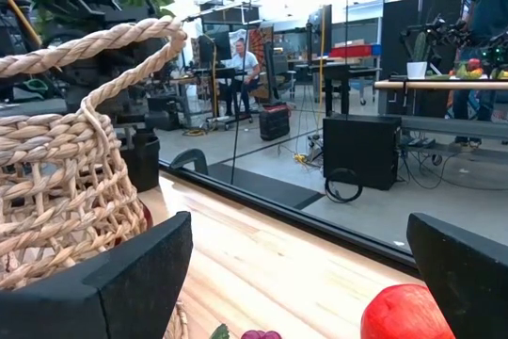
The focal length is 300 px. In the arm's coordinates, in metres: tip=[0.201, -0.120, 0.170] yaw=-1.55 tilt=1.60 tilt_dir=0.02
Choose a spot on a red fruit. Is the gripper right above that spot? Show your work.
Red fruit: at (405, 315)
Spot straight below the gripper: below the image
Error right in the image ≈ 0.076 m
Error up in the image ≈ 0.077 m
Image right, in the arm's axes = (cos(yaw), sin(yaw)) = (cos(-1.55), sin(-1.55)) = (0.021, -1.000)
Image up, in the arm's axes = (-sin(yaw), cos(yaw)) = (1.000, 0.021)
Move = error right · image right + error up · image up = 0.076 · (0.021, -1.000) + 0.077 · (1.000, 0.021) = (0.079, -0.074) m
New position = tip + move = (0.201, -0.120) + (0.079, -0.074) = (0.280, -0.194) m
Length of the move = √(0.079² + (-0.074)²) = 0.108 m
Lined up (within 0.02 m)? 0.108 ≥ 0.02, so no
